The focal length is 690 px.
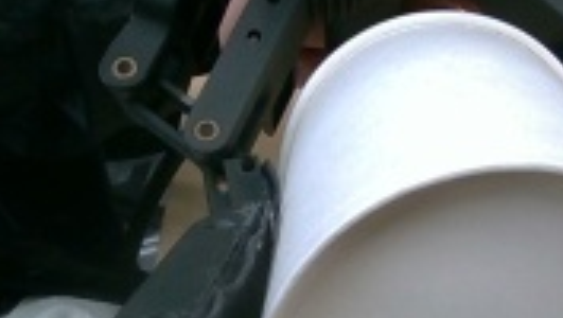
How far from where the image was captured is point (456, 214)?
6.5 centimetres

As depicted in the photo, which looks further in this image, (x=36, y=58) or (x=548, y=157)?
(x=36, y=58)

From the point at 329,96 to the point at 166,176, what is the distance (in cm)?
32.0

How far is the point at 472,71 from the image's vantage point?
0.086 meters

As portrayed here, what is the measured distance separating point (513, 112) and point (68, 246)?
34.8 centimetres

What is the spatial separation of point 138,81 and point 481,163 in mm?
110

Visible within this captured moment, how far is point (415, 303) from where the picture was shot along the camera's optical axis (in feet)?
0.223

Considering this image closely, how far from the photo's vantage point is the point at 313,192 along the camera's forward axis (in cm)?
7.8

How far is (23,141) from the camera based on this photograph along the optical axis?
35.6cm

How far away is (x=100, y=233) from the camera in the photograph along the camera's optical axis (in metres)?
0.393

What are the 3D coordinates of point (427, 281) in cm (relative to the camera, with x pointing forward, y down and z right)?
(6.7, 1.2, 1.5)

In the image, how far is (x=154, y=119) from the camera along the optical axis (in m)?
0.165

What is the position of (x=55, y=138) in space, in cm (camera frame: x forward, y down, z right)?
(35.7, -0.9, -10.4)

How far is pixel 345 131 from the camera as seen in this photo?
3.30 inches

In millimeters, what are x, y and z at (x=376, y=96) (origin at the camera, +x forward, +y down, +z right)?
(86, -8, 12)

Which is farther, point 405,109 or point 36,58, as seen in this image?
point 36,58

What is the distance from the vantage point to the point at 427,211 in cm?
6.5

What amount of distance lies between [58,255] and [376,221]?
336 millimetres
